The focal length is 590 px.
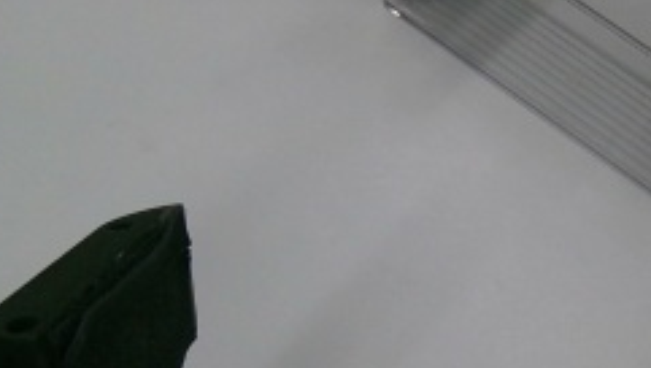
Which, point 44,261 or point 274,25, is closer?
point 44,261

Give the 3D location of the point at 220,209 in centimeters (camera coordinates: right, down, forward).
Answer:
(-4.7, 1.2, 27.5)

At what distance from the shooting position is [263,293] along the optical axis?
253 millimetres

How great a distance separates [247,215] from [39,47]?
0.449 ft

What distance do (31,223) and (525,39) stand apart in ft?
1.002

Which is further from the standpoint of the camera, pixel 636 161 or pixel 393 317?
pixel 636 161

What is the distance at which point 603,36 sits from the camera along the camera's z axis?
406mm

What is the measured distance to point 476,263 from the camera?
0.912ft

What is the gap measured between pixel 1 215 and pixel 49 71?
82 millimetres

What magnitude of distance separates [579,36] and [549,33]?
0.96 inches

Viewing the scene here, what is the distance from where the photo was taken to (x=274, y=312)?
9.78 inches

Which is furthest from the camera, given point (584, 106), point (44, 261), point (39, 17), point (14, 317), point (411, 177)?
point (584, 106)

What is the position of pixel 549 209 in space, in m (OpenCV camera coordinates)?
(0.122, 0.014, 0.305)

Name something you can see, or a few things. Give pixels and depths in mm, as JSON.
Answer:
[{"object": "tray", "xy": [628, 74], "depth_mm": 384}]

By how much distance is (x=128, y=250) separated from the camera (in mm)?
84

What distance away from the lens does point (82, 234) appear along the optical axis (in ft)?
0.845

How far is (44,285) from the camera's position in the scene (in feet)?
0.248

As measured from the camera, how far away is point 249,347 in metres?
0.238
